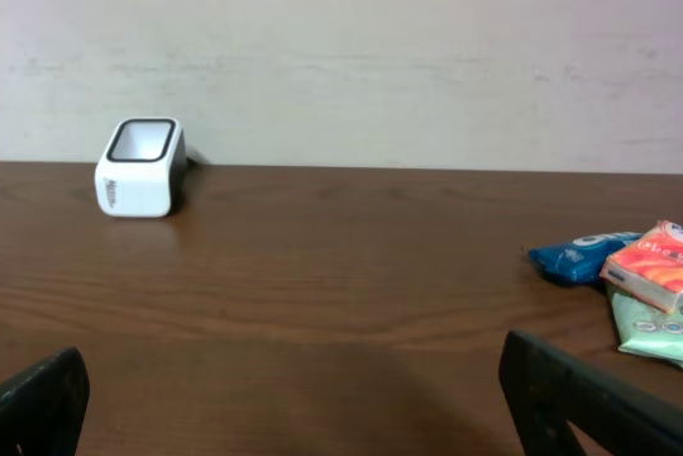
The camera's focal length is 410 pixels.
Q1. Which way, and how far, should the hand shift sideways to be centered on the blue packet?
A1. right 9.8 inches

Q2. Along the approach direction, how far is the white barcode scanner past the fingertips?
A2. 14.8 inches

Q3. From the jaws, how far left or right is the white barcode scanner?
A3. left 6.4 inches

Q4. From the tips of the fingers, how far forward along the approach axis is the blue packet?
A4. 9.6 inches

